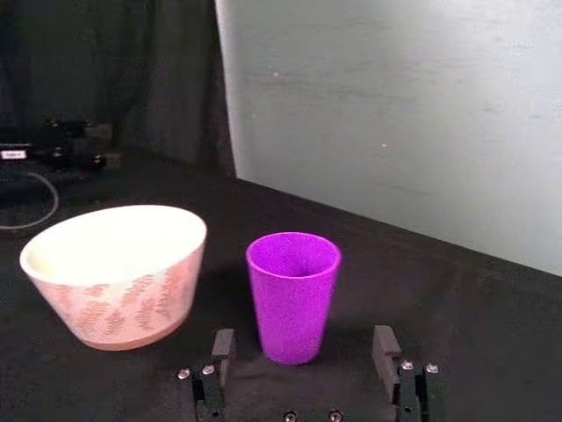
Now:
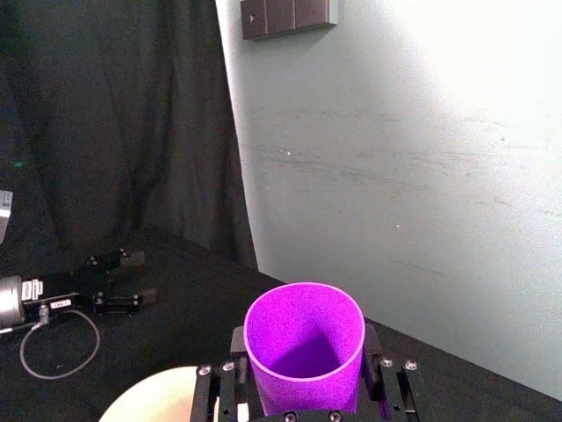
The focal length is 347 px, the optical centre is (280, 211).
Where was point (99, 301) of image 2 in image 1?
[57, 154]
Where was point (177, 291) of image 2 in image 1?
[150, 188]
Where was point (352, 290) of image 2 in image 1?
hidden
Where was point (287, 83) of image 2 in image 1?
out of view
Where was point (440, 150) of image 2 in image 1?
[431, 58]
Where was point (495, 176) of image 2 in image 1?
[486, 81]
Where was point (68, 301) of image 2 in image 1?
[23, 154]
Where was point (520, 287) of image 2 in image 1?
[502, 201]
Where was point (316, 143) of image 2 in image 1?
[304, 61]
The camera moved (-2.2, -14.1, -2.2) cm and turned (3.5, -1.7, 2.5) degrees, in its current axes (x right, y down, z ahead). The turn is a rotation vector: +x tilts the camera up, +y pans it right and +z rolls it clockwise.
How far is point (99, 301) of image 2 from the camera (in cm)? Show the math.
Same point in image 1: (57, 154)
Lens distortion: small
Without the rotation = (57, 154) rotated by (-3.5, 1.7, -2.5) degrees = (71, 186)
Parallax in y = 186 - 301 = -115 px
Pixels from centre = 186 - 211 = -25 px
Depth = (focal length * move down - pixels from centre * move ahead) / parallax = (347 * (-14.1) - (-25) * (-2.2)) / (-115) = (-4892.7 - 55) / (-115) = -4947.7 / (-115) = 43.0 cm
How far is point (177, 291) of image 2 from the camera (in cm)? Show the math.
Same point in image 1: (150, 188)
Lens distortion: small
Without the rotation = (150, 188) rotated by (-3.5, 1.7, -2.5) degrees = (161, 215)
Parallax in y = 215 - 291 = -76 px
Pixels from centre = 215 - 211 = 4 px
Depth = (focal length * move down - pixels from centre * move ahead) / parallax = (347 * (-14.1) - 4 * (-2.2)) / (-76) = (-4892.7 - (-8.8)) / (-76) = -4883.9 / (-76) = 64.3 cm
